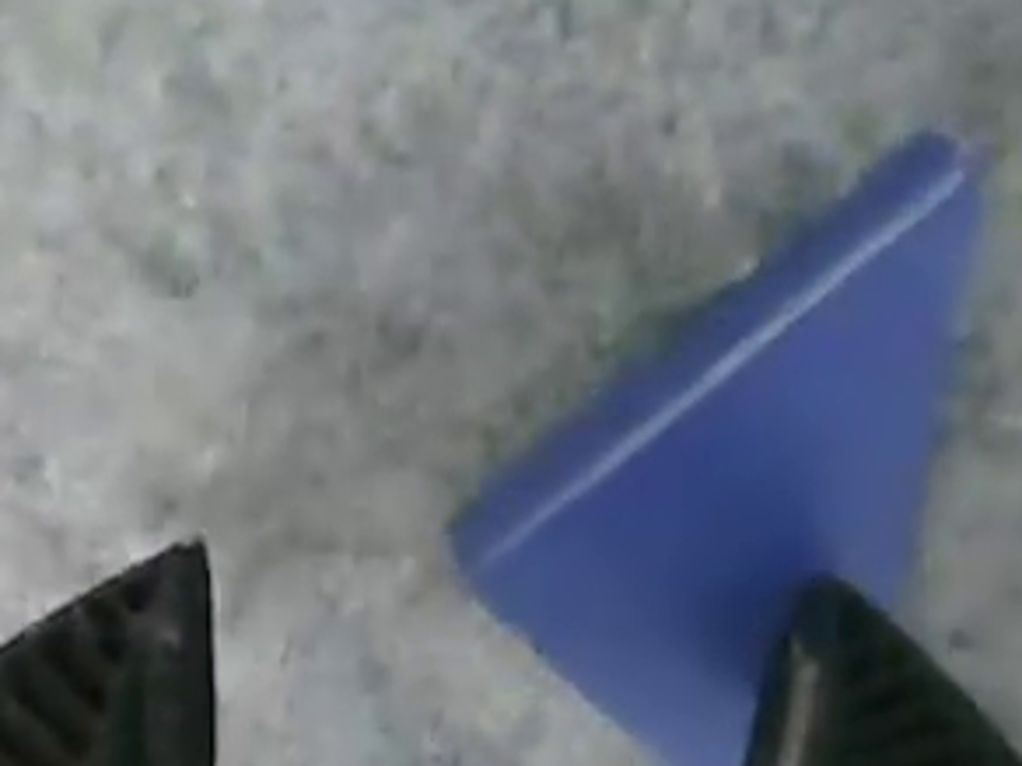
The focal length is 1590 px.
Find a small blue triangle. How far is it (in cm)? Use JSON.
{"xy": [750, 459], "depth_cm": 11.6}
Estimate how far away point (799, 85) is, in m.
0.11
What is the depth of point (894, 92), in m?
0.11
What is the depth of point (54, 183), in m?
0.12
